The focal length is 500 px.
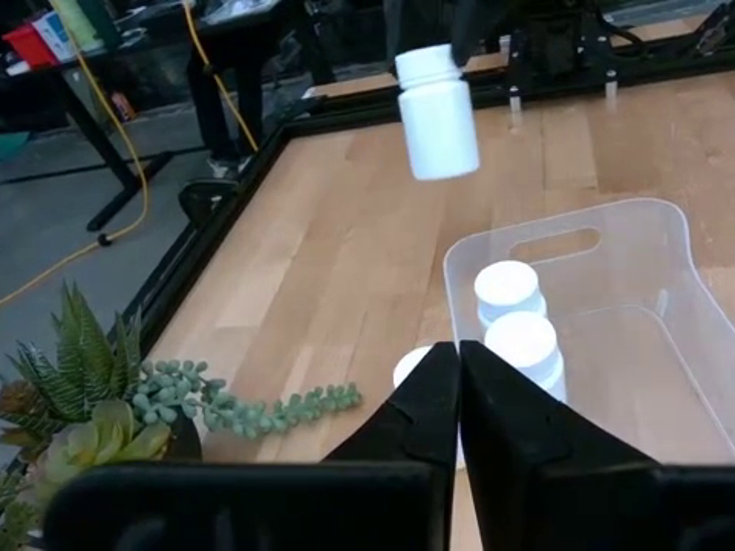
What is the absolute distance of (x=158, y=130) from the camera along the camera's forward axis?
11.382ft

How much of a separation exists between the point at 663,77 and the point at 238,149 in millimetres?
2128

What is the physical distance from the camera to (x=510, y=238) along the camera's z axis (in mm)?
300

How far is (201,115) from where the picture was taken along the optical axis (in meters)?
2.297

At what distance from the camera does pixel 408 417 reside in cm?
7.0

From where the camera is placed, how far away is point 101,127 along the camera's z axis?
2779 millimetres

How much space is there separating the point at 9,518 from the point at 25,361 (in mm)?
108

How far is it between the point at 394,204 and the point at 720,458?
1.149 feet

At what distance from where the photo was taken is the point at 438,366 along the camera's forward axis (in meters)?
0.089

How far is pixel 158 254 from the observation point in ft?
7.292

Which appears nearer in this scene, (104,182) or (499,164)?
(499,164)

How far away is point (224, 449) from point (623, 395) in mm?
259

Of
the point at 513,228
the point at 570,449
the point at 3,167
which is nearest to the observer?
the point at 570,449

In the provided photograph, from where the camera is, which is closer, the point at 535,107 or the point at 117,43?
the point at 535,107

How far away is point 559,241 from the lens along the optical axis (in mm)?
389

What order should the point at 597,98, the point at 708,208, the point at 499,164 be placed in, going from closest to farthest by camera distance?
the point at 708,208, the point at 499,164, the point at 597,98

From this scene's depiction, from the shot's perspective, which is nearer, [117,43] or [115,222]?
[117,43]

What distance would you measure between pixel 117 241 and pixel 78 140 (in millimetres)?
1868

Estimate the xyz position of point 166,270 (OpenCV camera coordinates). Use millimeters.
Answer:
(-206, -5, 529)

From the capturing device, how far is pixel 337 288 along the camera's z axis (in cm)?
43.3

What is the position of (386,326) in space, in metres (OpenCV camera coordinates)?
(0.016, 0.040, 0.383)

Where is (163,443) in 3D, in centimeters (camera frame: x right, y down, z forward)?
(-11.2, 9.3, 28.3)

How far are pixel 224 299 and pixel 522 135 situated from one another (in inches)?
13.96
